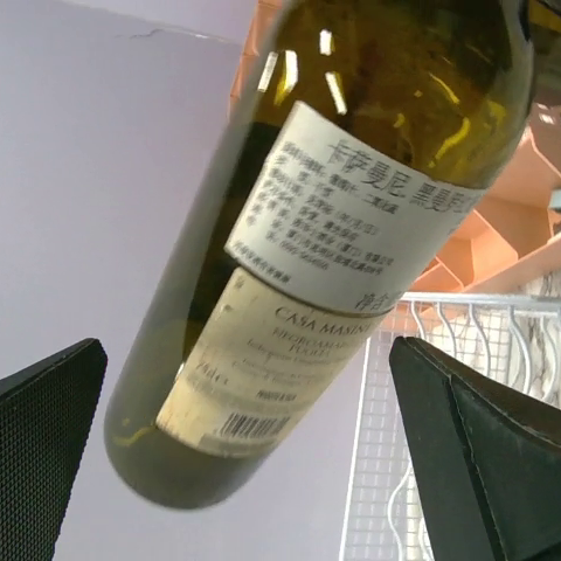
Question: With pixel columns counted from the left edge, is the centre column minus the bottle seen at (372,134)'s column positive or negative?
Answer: negative

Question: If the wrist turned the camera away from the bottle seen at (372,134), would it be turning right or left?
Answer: left

